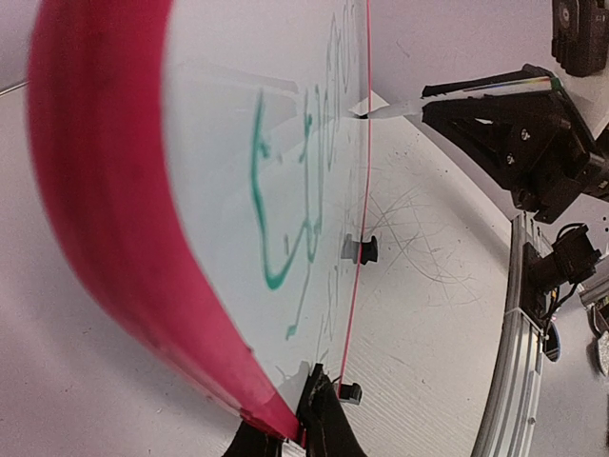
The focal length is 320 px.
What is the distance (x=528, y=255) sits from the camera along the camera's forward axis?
516mm

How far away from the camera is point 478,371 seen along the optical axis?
0.337 m

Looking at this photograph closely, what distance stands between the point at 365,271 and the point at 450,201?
0.902 feet

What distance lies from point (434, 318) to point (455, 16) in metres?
0.552

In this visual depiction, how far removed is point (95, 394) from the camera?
182mm

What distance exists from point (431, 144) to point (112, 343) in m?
0.645

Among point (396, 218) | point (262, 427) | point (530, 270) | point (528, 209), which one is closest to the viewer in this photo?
point (262, 427)

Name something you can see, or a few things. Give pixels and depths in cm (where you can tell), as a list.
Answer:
- marker [391, 110]: 19.3 cm
- whiteboard [114, 191]

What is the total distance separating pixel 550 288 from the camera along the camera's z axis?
45.1cm

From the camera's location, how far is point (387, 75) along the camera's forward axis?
0.637 m

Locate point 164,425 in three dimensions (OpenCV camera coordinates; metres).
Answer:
(-0.096, 0.148, 0.191)

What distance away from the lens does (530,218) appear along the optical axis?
622 mm

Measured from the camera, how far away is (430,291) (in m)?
0.377

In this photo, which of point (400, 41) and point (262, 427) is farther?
point (400, 41)

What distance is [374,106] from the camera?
0.620 m

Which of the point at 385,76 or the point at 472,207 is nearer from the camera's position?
the point at 472,207

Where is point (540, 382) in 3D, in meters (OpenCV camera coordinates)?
(0.371, 0.243, 0.354)

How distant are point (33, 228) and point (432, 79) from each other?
70.0 cm
